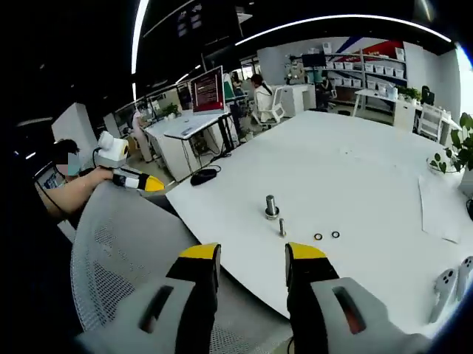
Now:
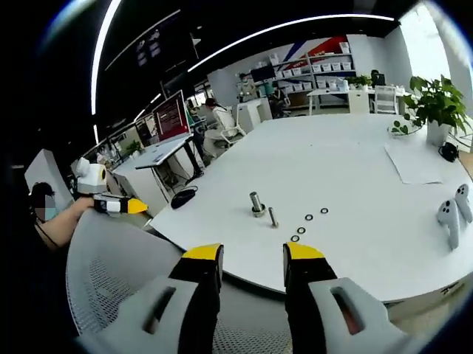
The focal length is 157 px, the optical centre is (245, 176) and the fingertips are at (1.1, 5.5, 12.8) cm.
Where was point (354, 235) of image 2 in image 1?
[353, 271]
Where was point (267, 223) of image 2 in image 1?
[276, 230]
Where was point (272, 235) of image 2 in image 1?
[277, 244]
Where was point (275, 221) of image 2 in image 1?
[283, 231]
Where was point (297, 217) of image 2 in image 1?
[306, 232]
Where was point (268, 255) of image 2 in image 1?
[269, 265]
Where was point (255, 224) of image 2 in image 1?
[264, 227]
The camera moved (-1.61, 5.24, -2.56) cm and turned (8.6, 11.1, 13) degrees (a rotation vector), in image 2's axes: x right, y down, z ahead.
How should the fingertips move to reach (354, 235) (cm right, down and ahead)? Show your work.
Match in image 1: (353, 271)
Lens distortion: too large to triangulate
Depth: about 25.2 cm
Right of the camera: about 22.8 cm
Down from the camera: about 12.4 cm
From the fingertips = (right, down, depth) - fingertips = (22.8, 12.4, 25.2) - (1.1, 5.5, 12.8) = (21.7, 6.9, 12.4) cm
Between the fingers? no
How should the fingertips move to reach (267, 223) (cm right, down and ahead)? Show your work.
Match in image 1: (276, 230)
Lens distortion: small
Corrected for the turn = (276, 230) rotated by (-8.6, -11.1, -13) degrees = (261, 250)
Disparity in y = 250 - 223 = 27 px
Pixels from centre = 250 - 176 = 74 px
Depth = (focal length * move down - pixels from centre * move ahead) / disparity = (157 * 5.24 - 74 * (-2.56)) / 27 = (822.68 - (-189.44)) / 27 = 1012.12 / 27 = 37.5 cm
Right of the camera: about 5.6 cm
Down from the camera: about 11.6 cm
From the fingertips = (right, down, depth) - fingertips = (5.6, 11.6, 37.5) - (1.1, 5.5, 12.8) = (4.5, 6.1, 24.7) cm
Between the fingers? no
